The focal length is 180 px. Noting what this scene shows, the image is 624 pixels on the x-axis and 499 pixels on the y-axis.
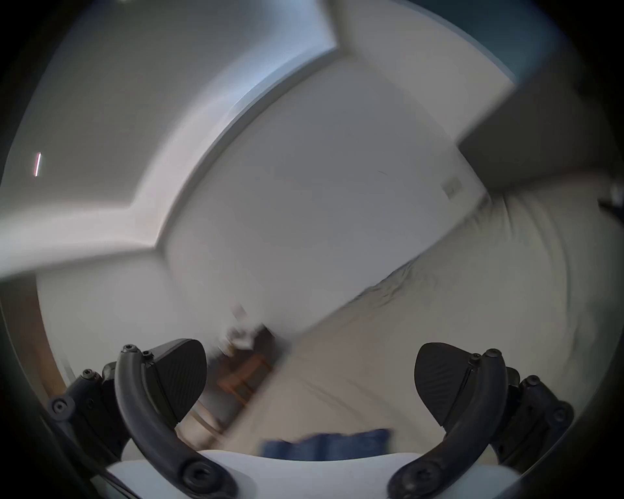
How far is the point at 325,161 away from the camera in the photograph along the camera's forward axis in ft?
4.321

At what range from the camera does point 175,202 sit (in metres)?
1.730

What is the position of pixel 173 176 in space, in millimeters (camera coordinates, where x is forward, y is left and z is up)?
(1692, 1658, 878)

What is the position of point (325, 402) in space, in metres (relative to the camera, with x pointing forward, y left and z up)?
(0.495, -0.044, -0.520)

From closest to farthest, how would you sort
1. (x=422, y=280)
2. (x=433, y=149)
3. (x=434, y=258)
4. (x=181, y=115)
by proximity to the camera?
(x=422, y=280) → (x=434, y=258) → (x=433, y=149) → (x=181, y=115)

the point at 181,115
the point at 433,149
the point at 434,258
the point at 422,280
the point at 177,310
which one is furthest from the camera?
the point at 177,310

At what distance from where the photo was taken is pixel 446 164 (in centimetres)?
104.2

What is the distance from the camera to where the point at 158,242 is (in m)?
2.055

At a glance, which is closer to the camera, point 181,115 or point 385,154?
point 385,154

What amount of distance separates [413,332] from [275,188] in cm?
139.2

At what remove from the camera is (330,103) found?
122.8 cm

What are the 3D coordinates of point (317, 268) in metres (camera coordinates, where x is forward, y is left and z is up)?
(1.451, -0.042, -0.141)

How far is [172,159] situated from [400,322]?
263.1cm

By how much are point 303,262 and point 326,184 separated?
0.632 m

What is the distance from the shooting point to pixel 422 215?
116.1cm

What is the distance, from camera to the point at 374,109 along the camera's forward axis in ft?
3.727

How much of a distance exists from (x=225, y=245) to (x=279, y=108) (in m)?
1.412

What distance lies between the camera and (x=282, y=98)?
1.336 m

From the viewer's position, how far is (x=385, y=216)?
1.246 metres

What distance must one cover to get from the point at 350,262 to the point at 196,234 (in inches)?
66.31

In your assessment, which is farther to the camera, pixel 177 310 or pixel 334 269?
pixel 177 310

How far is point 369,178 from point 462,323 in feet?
3.695

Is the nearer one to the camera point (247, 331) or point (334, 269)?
point (334, 269)
